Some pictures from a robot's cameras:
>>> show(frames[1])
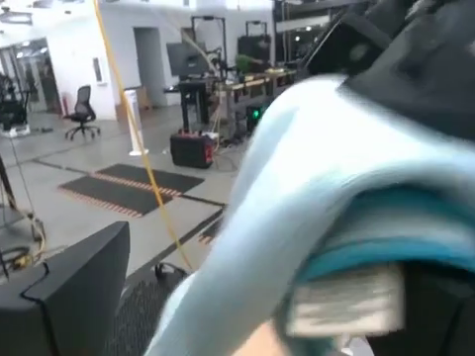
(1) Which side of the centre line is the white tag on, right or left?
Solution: Right
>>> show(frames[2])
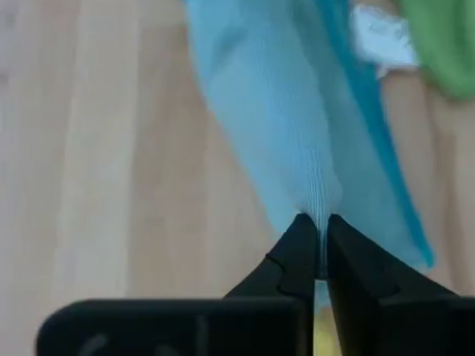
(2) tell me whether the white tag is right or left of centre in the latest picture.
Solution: Right
